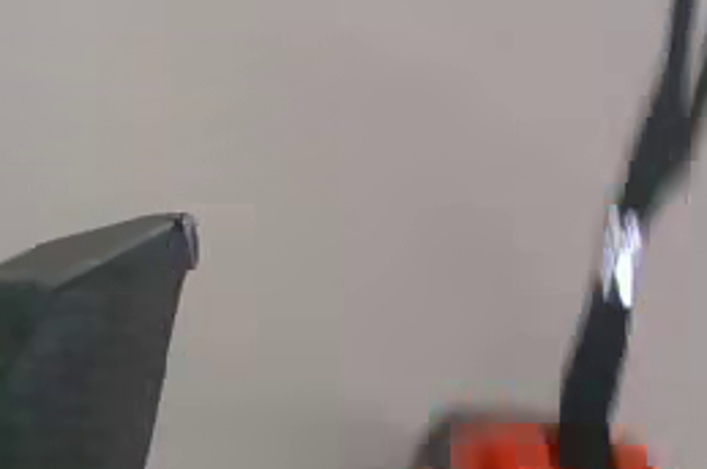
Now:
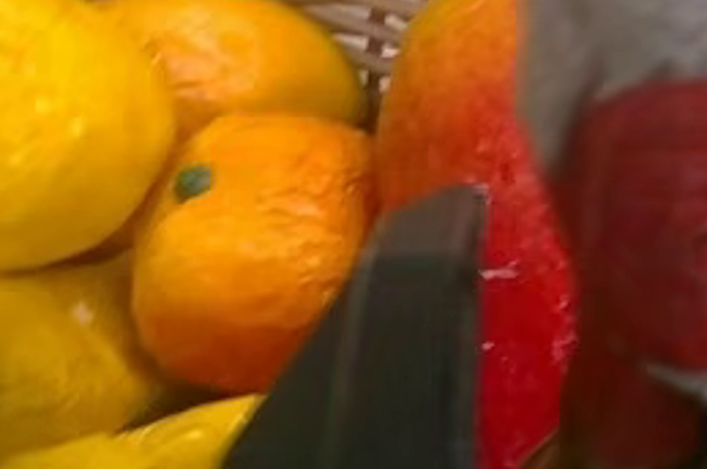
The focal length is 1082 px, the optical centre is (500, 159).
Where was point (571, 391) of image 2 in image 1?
on the gripper
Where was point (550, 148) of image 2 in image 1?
moved
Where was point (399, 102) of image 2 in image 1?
out of view
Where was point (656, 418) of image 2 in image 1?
on the gripper
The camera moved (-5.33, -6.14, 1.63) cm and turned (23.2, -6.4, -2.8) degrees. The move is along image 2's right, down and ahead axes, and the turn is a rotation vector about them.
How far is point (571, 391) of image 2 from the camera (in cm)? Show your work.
In image 1: it moves with the camera, so can't triangulate
Depth ~ 7.6 cm
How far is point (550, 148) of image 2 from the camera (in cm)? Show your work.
In image 1: it moved, so can't triangulate
Depth ~ 6.7 cm
